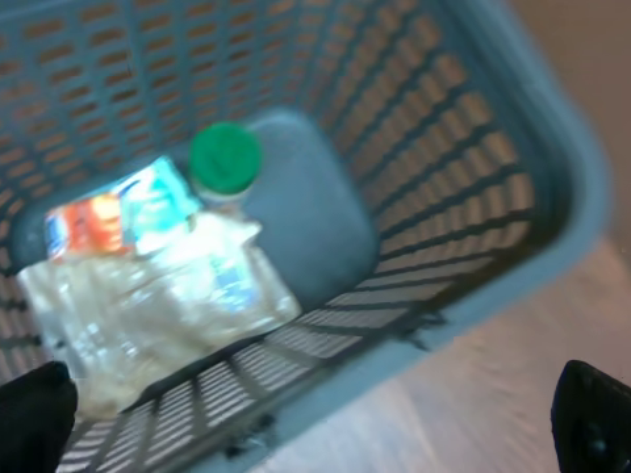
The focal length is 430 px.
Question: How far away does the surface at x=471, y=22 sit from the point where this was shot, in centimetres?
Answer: 28.8 cm

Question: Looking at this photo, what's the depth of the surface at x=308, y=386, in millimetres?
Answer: 214 mm

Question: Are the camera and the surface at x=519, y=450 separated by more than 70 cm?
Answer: no

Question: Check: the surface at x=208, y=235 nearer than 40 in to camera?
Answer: yes

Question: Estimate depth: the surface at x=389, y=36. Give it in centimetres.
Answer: 35.2 cm

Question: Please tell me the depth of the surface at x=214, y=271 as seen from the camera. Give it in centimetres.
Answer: 41.5 cm

